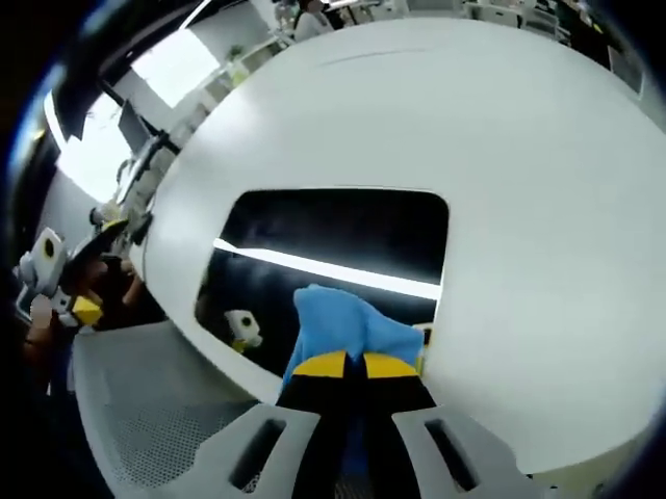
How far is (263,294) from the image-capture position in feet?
0.56

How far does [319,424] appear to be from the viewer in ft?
0.18

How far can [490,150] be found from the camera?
0.15 m

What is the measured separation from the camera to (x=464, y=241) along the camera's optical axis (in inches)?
5.28

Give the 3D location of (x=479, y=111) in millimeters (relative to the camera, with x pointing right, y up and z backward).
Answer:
(150, 158, -172)

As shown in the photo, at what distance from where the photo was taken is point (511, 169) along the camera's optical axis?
0.14 meters

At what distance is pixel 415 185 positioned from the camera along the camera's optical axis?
164 millimetres

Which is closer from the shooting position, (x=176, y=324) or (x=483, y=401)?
(x=483, y=401)

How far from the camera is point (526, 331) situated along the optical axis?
0.320ft

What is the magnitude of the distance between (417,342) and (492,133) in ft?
0.67

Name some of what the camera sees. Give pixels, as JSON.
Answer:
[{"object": "mirror", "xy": [333, 244]}]

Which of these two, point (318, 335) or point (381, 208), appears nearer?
point (318, 335)

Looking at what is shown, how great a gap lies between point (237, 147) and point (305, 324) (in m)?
0.34

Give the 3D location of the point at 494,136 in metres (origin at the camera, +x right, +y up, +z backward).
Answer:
(0.146, 0.114, -0.154)

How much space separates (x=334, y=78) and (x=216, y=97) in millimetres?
4636

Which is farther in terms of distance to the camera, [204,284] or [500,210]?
[204,284]

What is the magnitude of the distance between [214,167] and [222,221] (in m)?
0.16

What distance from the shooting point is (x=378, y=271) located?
0.14 m
